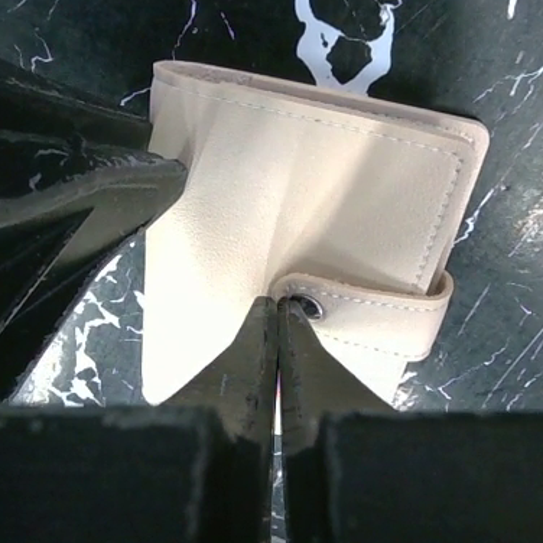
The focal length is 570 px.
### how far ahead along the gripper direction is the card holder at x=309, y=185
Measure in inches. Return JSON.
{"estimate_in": 0.6}

